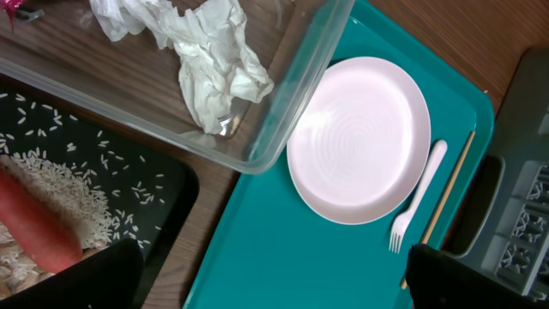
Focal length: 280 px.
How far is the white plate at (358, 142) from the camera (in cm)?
31.4
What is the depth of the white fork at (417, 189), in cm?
37.3
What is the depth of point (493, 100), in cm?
39.6
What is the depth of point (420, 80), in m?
0.348
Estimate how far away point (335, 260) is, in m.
0.350
